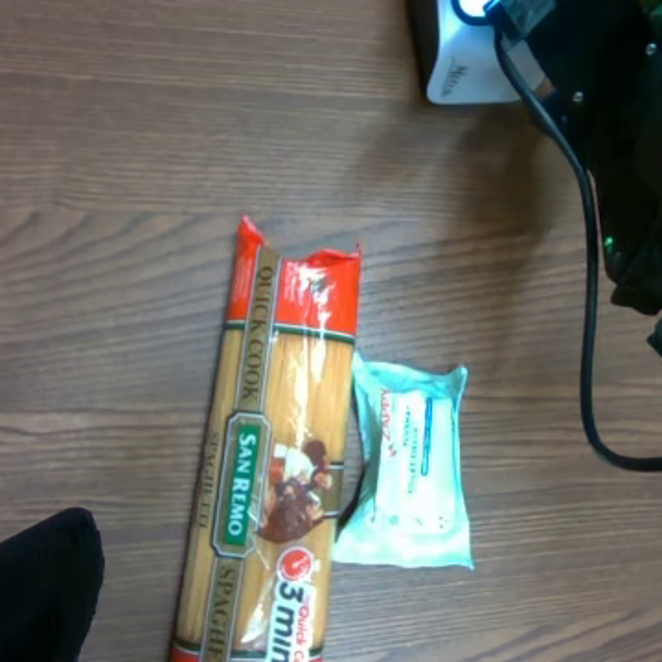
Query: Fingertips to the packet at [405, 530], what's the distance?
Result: roughly 10.8 inches
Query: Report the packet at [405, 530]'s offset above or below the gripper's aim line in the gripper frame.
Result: down 7.5 inches
